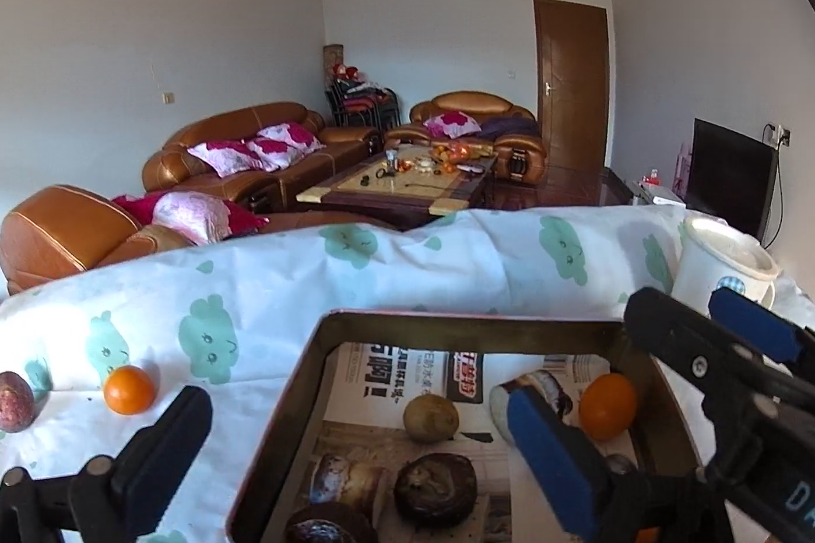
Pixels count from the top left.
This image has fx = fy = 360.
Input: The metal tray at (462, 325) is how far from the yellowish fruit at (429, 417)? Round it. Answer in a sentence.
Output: A string stretched from the yellowish fruit to the metal tray would measure 6 centimeters.
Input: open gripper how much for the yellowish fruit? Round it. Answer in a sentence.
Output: The physical width of the yellowish fruit comes out to 3 centimeters.
